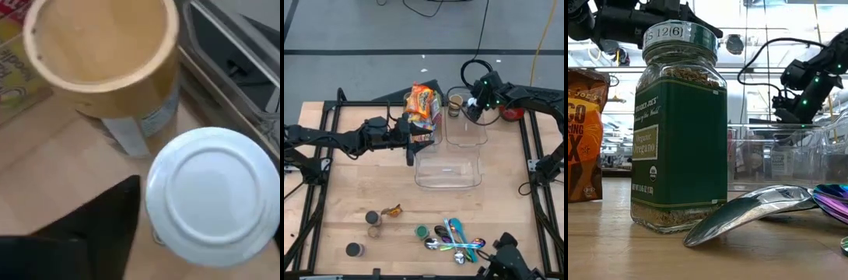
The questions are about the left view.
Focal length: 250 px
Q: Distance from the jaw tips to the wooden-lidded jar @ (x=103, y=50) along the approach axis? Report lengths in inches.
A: Roughly 0.4 inches
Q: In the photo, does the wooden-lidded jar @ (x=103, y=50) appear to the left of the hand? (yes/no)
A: Yes
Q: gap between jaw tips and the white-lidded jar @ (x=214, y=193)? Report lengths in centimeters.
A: Roughly 2.4 centimeters
